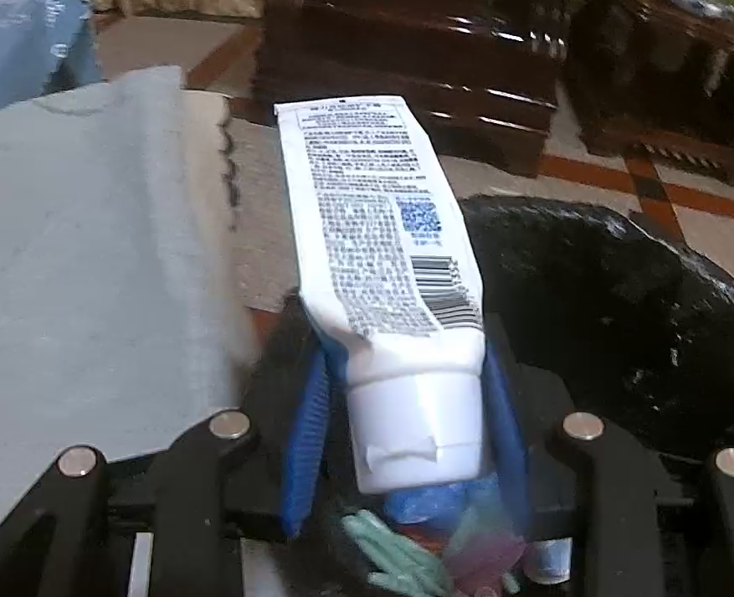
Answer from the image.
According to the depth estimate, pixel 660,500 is 6.5 centimeters from the camera.
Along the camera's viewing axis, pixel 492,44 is 107.3 centimeters out.
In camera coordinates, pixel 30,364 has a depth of 25.5 centimeters.
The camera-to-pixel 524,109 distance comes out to 116.0 centimeters.
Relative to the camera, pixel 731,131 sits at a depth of 139.6 centimeters.
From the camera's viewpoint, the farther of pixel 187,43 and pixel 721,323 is pixel 187,43.
